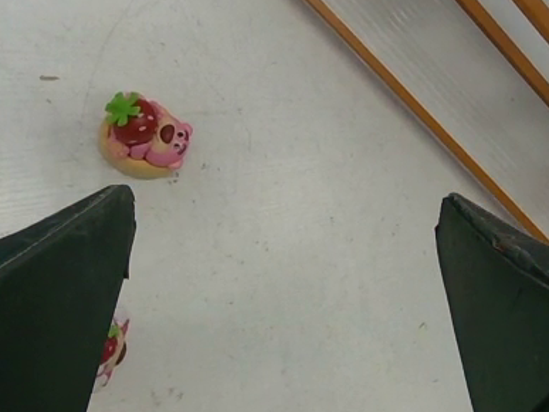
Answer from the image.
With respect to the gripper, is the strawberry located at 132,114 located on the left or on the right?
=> left
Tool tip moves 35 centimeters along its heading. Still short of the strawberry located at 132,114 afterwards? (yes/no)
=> No.
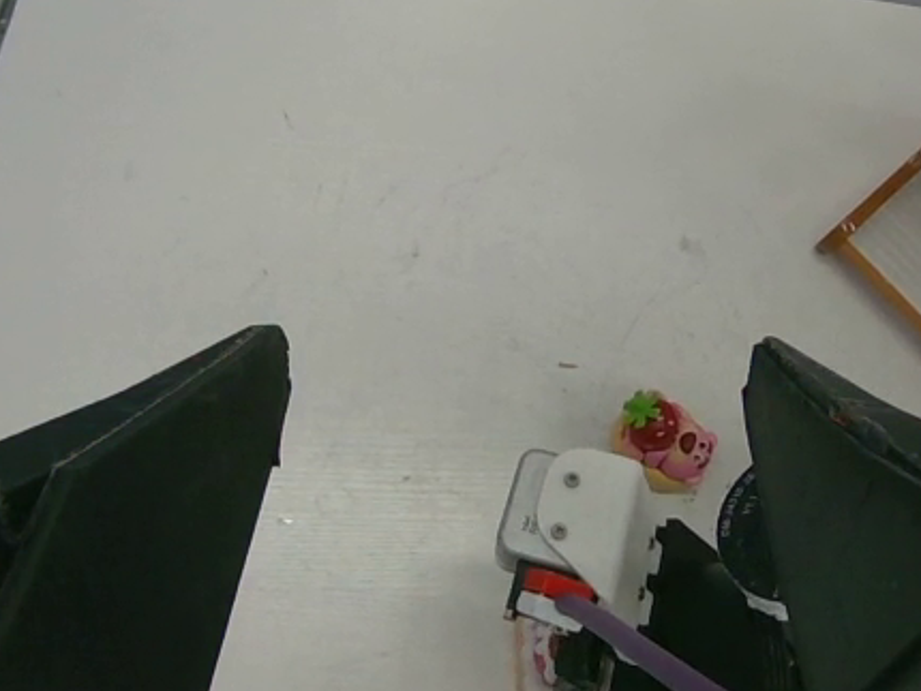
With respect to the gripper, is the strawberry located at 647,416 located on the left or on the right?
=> right
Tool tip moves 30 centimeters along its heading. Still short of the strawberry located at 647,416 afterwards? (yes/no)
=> No.
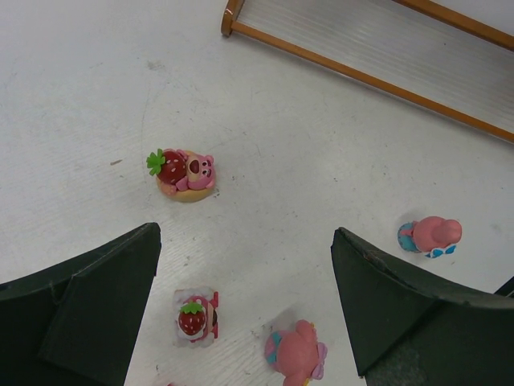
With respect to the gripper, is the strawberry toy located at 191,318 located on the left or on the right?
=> left
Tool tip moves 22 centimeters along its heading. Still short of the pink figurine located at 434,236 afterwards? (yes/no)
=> No.
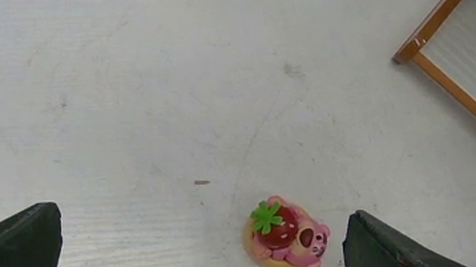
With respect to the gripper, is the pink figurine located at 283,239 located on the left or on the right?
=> right
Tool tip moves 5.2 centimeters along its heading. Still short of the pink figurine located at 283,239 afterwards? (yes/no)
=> Yes.
